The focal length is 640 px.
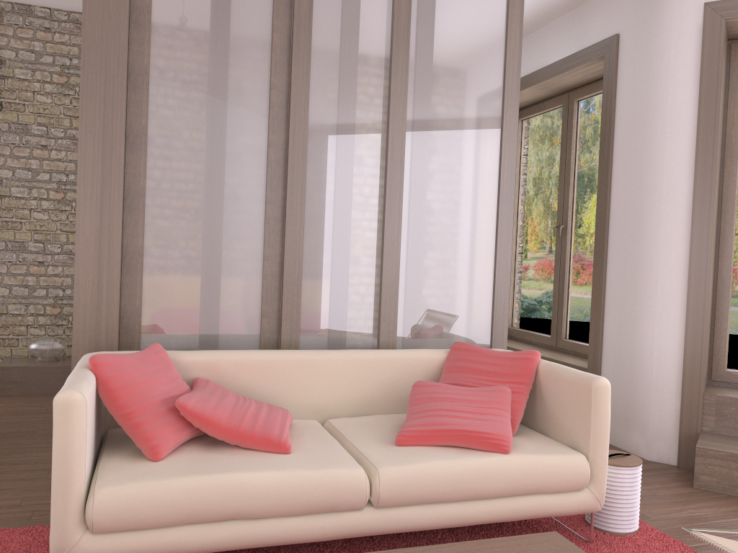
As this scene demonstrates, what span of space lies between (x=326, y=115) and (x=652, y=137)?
7.24 ft

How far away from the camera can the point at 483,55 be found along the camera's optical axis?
365 cm

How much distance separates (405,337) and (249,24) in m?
1.86

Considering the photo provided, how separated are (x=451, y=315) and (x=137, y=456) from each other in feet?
6.18

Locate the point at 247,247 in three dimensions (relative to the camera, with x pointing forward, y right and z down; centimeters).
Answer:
(336, -64, -15)

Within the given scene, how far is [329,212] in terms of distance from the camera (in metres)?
3.45

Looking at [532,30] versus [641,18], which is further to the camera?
[532,30]

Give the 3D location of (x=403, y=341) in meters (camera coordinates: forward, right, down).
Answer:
(3.57, 0.20, 0.36)

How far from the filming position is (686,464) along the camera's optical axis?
13.1 feet

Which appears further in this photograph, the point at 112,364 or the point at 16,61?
the point at 16,61

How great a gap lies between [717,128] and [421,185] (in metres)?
1.90

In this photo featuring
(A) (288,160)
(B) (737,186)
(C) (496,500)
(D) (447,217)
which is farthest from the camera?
(B) (737,186)

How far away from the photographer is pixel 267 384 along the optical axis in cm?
307

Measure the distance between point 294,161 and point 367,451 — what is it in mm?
1566

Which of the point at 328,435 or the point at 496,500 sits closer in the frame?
the point at 496,500

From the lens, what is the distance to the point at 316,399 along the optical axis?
3.15 meters

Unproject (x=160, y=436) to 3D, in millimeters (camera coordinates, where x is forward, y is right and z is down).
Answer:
(2414, -788, 606)

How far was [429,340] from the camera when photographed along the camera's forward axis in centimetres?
361

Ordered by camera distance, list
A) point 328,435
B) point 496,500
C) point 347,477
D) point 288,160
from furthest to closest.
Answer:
point 288,160 → point 328,435 → point 496,500 → point 347,477

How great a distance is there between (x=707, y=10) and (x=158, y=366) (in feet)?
12.4

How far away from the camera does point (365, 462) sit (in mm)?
2544

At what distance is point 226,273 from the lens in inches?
131

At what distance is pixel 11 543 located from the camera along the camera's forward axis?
257 cm
